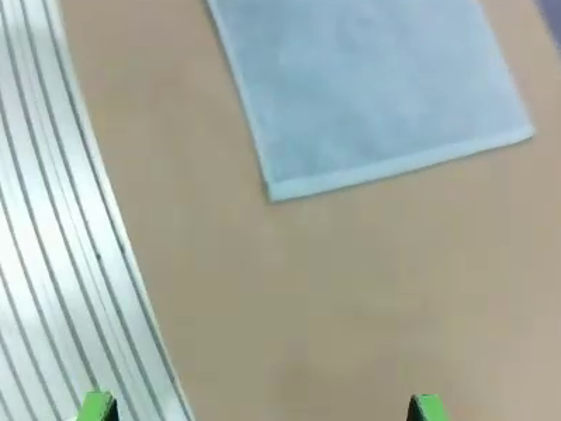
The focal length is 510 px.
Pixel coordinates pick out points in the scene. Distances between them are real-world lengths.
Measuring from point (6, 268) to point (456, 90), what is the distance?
56.8 centimetres

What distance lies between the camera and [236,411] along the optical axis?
1.479 feet

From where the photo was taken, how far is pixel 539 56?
0.597m

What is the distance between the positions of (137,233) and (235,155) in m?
0.119

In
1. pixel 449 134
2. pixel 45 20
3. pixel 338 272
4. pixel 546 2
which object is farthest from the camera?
pixel 546 2

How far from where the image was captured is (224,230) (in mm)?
472

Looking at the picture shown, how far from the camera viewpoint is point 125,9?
0.480 m

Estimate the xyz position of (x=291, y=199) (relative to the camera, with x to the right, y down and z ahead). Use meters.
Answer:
(0.011, -0.010, 0.491)

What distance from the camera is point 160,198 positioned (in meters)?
0.463

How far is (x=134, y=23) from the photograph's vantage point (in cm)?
48.0

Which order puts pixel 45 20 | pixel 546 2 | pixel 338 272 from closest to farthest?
pixel 338 272 → pixel 45 20 → pixel 546 2

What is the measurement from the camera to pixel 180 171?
47.0cm

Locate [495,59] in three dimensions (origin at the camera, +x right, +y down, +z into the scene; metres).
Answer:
(0.265, -0.191, 0.575)

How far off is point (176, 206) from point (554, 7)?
1.989m

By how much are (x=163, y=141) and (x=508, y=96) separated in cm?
40.7

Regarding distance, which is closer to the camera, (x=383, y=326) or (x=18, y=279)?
(x=383, y=326)

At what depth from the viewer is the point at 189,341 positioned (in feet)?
1.476

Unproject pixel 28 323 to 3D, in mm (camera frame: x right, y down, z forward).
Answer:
(-300, 130, 543)

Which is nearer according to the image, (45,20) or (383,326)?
(383,326)

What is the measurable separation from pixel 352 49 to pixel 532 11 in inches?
11.75

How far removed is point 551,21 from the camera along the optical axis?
1.759 metres

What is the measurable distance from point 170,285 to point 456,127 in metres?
0.352
